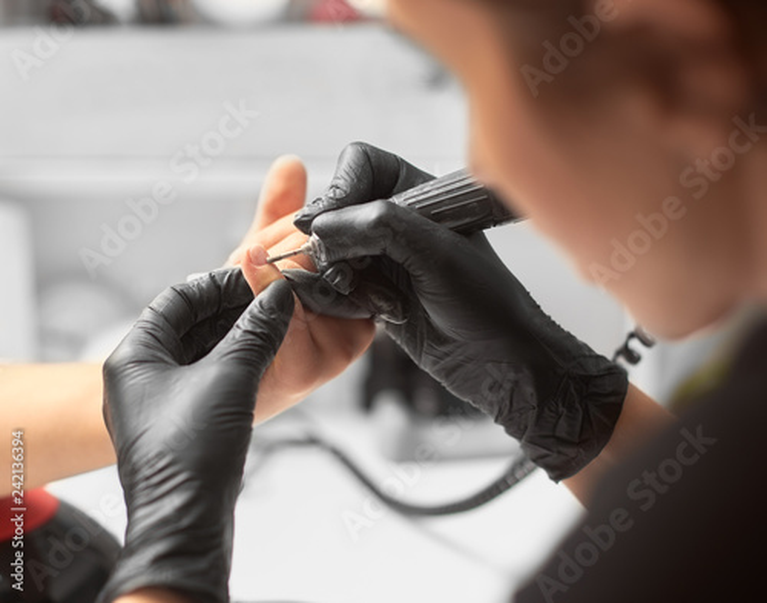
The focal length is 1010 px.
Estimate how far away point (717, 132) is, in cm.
33.8
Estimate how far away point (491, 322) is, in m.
0.443
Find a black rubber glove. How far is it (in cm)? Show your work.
Position in the image: (473, 319)
Opposite edges: (335, 178), (599, 451)
Apparent size = √((599 - 335)² + (451 - 178)²) = 380 px
Actual size ≈ 17.0 cm
Depth = focal length × actual size / apparent size = 1010 × 17.0 / 380 = 45.2 cm
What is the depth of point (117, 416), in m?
0.385
